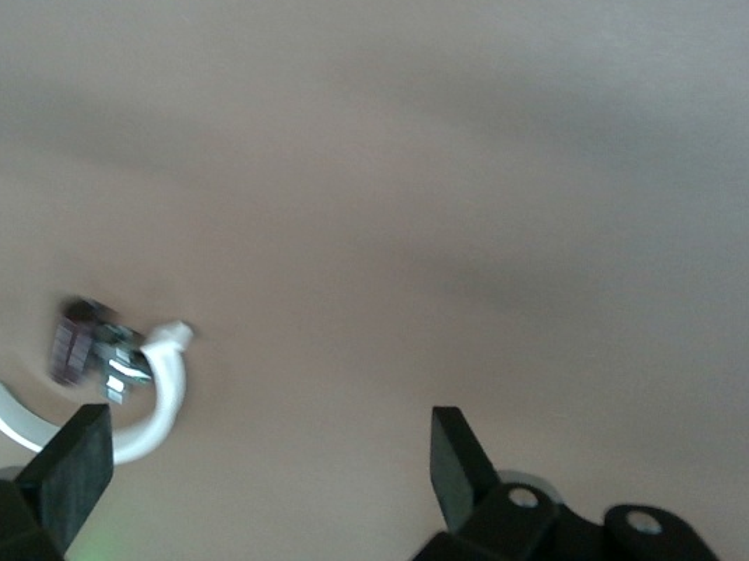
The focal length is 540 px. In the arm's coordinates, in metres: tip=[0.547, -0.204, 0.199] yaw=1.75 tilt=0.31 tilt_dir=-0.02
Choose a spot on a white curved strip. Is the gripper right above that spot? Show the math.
White curved strip: at (170, 399)
Spot straight below the gripper: (307, 207)
Offset right in the image ≈ -0.104 m
Offset up in the image ≈ -0.146 m
Image right, in the arm's axes = (cos(yaw), sin(yaw)) = (cos(1.75), sin(1.75)) = (-0.178, 0.984)
Image up, in the arm's axes = (-sin(yaw), cos(yaw)) = (-0.984, -0.178)
Move = offset right * image right + offset up * image up = -0.104 * (-0.178, 0.984) + (-0.146) * (-0.984, -0.178) = (0.162, -0.076) m
New position = tip + move = (0.547, -0.204) + (0.162, -0.076) = (0.709, -0.280) m
Length of the move = sqrt(0.162^2 + (-0.076)^2) = 0.179 m
Lined up (within 0.02 m)? 0.179 >= 0.02, so no
